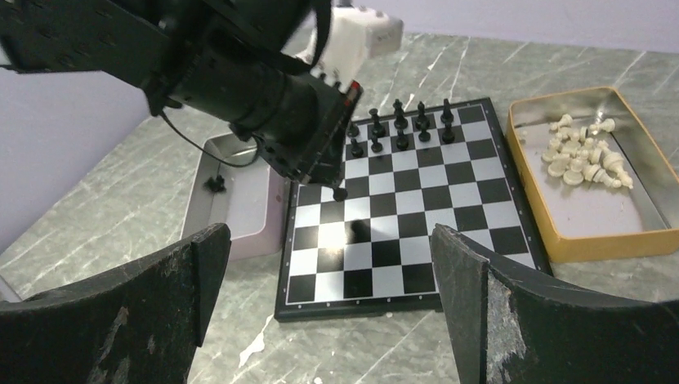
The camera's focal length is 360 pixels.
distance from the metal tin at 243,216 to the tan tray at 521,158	35.6 cm.
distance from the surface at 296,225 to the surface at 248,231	7.4 cm.
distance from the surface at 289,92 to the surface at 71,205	56.9 cm.
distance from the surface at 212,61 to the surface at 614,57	54.9 cm.
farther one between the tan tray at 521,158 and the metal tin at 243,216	The metal tin.
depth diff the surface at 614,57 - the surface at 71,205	-13.0 cm.
